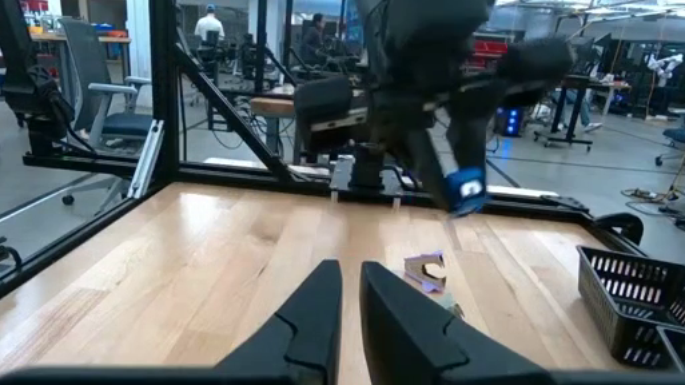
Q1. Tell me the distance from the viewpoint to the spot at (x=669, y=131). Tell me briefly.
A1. 4.77 metres, roughly.

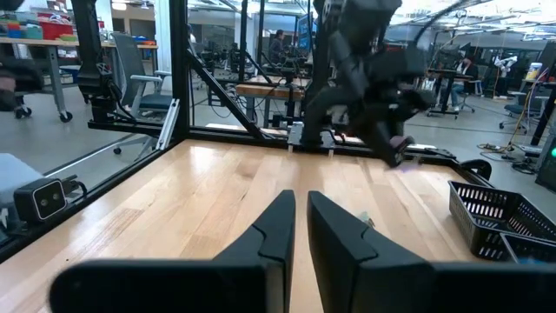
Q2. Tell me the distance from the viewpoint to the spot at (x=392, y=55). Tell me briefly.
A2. 0.35 metres, roughly.

